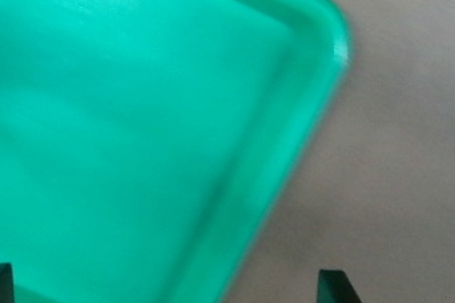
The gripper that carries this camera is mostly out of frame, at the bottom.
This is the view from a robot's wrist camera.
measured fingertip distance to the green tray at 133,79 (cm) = 14.1
